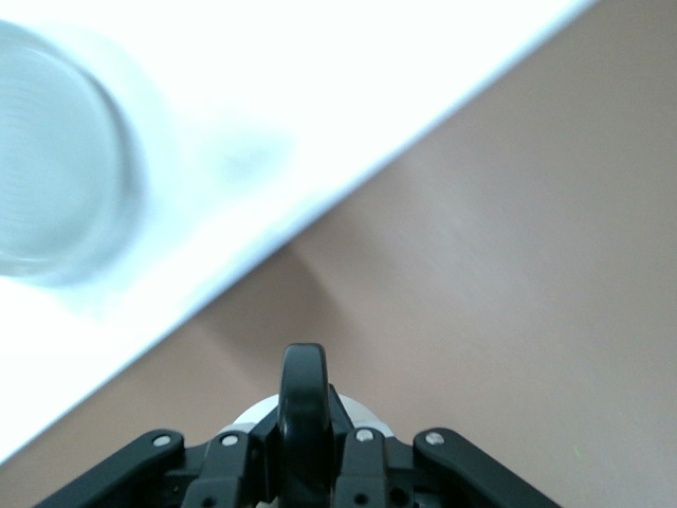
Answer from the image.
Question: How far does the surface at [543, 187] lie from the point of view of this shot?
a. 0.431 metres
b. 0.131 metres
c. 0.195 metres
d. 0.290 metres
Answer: d

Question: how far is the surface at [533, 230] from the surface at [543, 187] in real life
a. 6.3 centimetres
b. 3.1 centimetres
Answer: b

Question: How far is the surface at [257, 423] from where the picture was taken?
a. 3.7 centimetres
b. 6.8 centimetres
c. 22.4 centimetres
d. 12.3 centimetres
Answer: d

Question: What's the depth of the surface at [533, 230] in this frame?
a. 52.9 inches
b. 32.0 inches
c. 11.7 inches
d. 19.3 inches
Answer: c

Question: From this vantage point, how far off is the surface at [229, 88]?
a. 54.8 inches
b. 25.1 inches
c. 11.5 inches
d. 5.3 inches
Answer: c

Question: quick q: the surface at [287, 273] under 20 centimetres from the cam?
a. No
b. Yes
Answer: a

